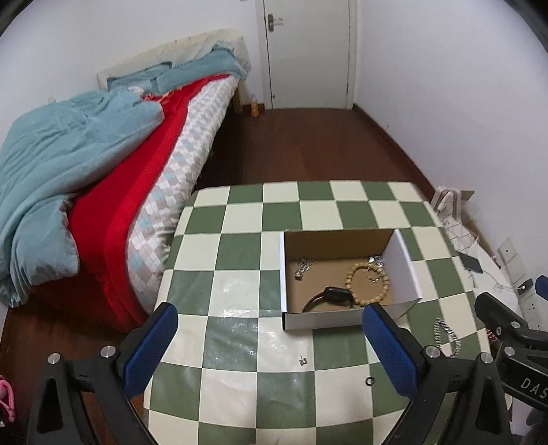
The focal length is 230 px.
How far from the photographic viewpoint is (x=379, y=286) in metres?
0.32

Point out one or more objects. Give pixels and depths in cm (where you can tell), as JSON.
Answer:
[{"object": "heavy silver chain bracelet", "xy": [446, 338]}, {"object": "wooden bead bracelet", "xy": [367, 283]}, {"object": "green-and-white checked table", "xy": [230, 253], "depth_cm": 37.9}, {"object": "open cardboard box", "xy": [321, 321], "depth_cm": 25.8}, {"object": "white door", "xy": [307, 49], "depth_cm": 166.1}, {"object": "bed", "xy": [150, 195], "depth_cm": 46.8}]

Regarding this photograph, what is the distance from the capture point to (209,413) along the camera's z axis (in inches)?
7.89

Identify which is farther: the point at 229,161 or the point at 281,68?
the point at 281,68

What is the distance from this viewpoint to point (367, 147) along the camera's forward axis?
1.53m

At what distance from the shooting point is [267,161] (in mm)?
1404

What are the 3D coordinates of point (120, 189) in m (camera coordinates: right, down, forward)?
(-0.378, -0.089, 0.458)

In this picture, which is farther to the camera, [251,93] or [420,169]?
[251,93]

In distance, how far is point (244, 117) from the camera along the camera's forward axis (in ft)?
6.62

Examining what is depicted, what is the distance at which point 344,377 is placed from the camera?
23.1 centimetres

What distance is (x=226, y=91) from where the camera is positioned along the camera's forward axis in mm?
1222

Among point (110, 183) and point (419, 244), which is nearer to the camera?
point (419, 244)

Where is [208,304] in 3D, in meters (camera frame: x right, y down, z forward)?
(-0.100, 0.124, 0.314)

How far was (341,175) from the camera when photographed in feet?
4.18

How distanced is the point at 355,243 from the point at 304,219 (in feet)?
0.40

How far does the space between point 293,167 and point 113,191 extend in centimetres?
106.9

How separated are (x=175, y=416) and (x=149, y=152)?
67.0cm

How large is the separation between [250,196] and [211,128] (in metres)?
0.52
